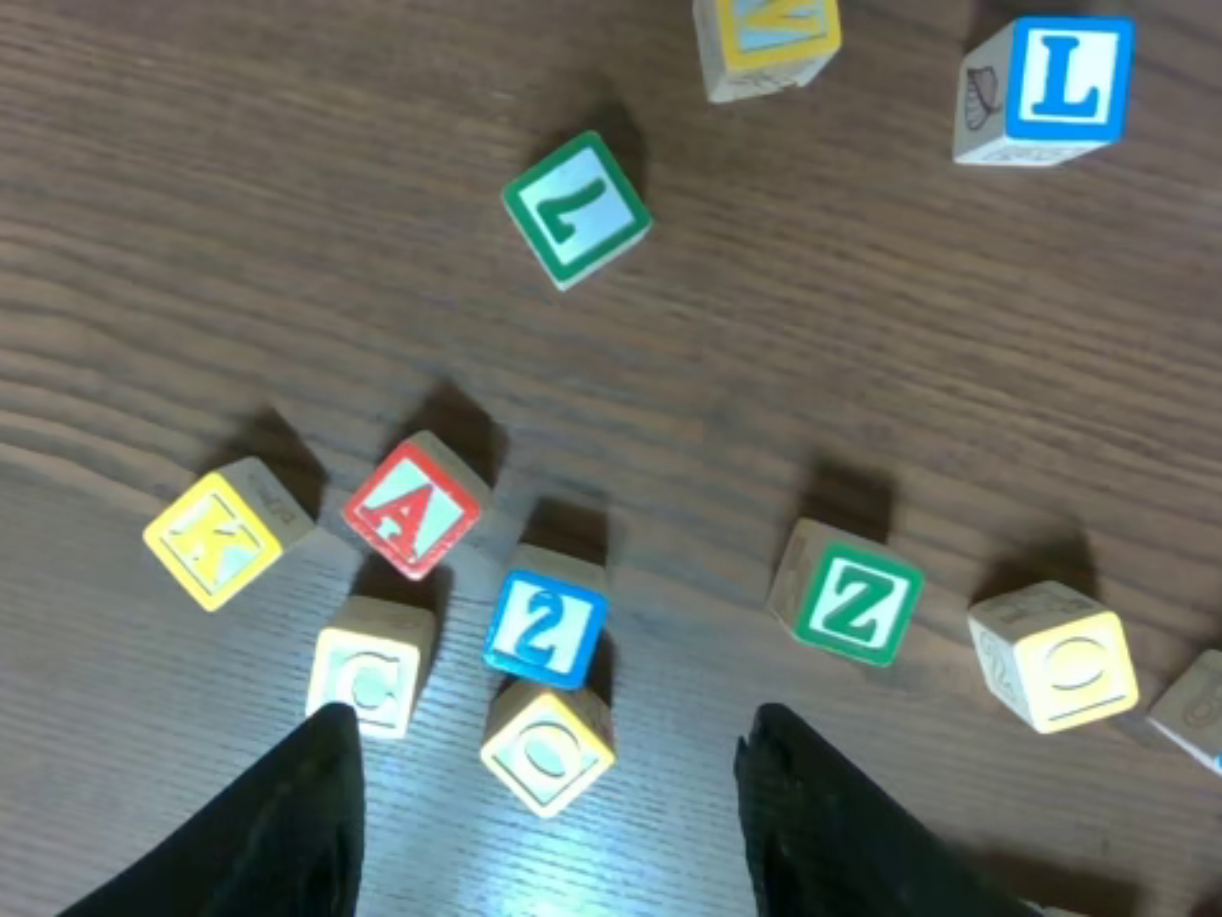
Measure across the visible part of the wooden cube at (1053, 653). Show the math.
Real size ≈ 4.1 cm
Endpoints: (1032, 586), (1075, 724)
Apparent size = √((1075 − 1032)² + (724 − 586)²) = 145 px
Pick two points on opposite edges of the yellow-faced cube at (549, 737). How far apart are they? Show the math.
Real size ≈ 3.6 cm
Endpoints: (504, 692), (592, 781)
Apparent size = √((592 − 504)² + (781 − 692)²) = 125 px
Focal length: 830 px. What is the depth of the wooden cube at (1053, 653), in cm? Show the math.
Depth = focal length × real size / apparent size = 830 × 4.1 / 145 = 23.5 cm
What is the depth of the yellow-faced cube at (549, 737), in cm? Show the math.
Depth = focal length × real size / apparent size = 830 × 3.6 / 125 = 23.9 cm
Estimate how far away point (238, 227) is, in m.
0.25
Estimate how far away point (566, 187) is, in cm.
21.6
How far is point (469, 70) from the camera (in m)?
0.24
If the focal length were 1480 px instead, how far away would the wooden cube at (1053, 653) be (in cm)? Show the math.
Depth = focal length × real size / apparent size = 1480 × 4.1 / 145 = 41.8 cm
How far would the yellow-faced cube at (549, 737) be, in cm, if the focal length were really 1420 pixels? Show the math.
Depth = focal length × real size / apparent size = 1420 × 3.6 / 125 = 40.9 cm
